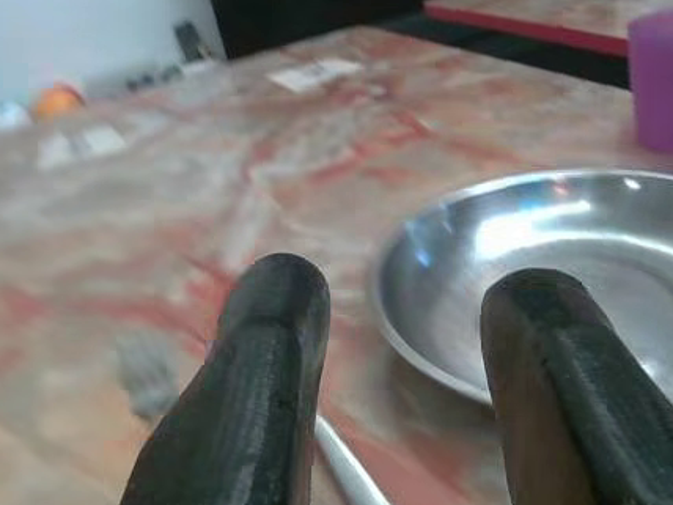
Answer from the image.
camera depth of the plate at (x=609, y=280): 31.1 cm
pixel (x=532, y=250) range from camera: 33.7 cm
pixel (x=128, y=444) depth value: 28.9 cm
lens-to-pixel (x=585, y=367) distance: 7.0 cm
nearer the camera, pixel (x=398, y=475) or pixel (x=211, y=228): Pixel (x=398, y=475)
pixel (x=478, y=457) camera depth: 24.2 cm
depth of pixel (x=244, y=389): 6.6 cm
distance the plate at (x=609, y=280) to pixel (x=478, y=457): 12.4 cm
